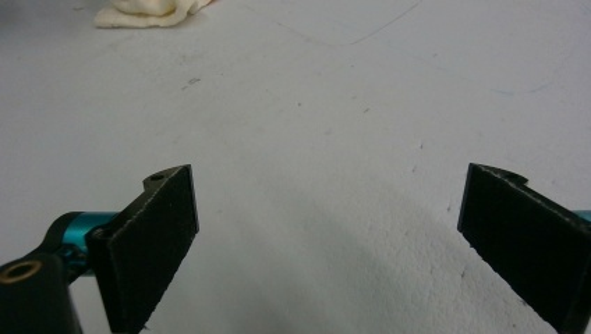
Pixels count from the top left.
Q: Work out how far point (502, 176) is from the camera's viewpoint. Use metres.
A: 0.084 metres
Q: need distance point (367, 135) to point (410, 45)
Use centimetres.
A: 11.2 centimetres
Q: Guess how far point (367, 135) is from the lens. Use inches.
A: 7.3 inches
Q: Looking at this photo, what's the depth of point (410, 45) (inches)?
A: 9.7 inches
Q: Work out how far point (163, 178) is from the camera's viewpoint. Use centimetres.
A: 8.6 centimetres
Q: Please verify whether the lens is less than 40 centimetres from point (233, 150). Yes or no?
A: yes
